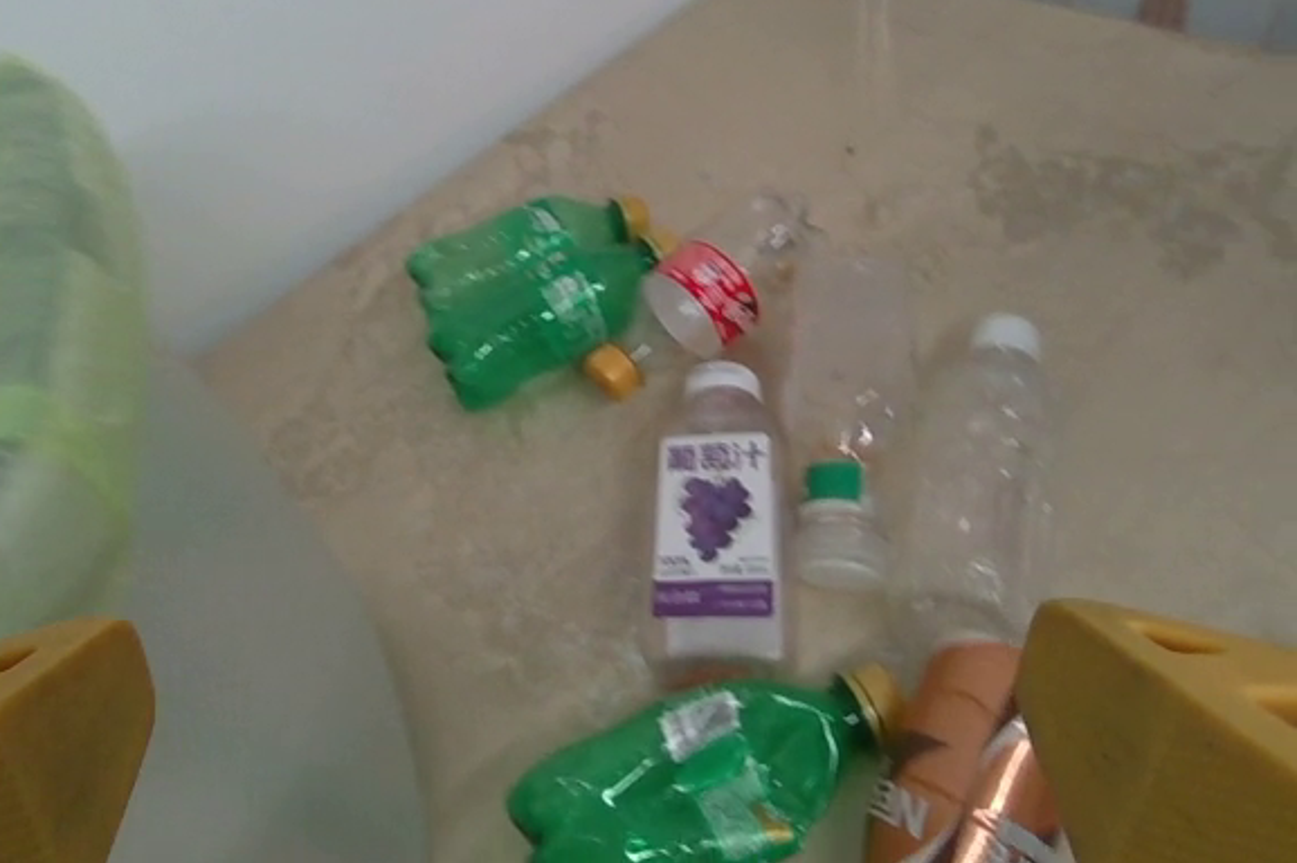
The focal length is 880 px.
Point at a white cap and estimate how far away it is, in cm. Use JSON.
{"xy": [999, 331], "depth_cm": 42.2}
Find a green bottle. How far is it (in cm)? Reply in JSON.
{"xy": [715, 780], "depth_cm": 33.1}
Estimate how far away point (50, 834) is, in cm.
7.9
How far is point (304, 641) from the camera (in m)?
0.305
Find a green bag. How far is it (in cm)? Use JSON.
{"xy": [1, 297], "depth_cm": 18.0}
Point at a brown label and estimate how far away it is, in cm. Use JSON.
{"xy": [965, 798], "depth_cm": 29.0}
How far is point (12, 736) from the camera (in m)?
0.074
